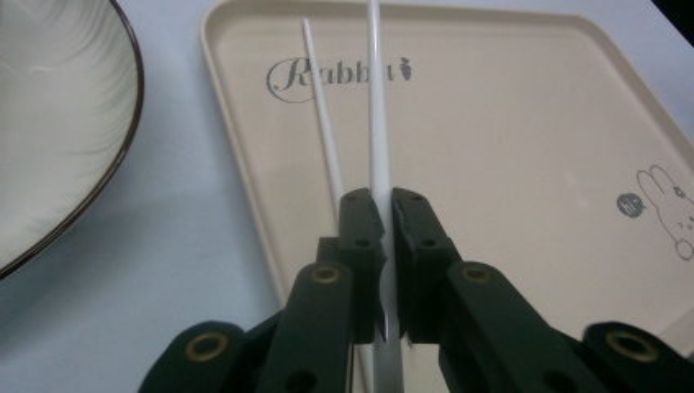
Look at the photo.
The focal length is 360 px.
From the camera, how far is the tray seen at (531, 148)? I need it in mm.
244 mm
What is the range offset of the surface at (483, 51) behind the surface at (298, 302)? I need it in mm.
208 mm
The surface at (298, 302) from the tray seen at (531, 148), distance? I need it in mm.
232 mm
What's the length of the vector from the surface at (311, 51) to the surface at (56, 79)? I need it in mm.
123 mm
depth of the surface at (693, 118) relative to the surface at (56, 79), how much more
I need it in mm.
213 mm
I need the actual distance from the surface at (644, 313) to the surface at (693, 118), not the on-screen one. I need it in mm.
267 mm
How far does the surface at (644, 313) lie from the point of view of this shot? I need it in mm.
215 mm
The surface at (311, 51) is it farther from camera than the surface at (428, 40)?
no
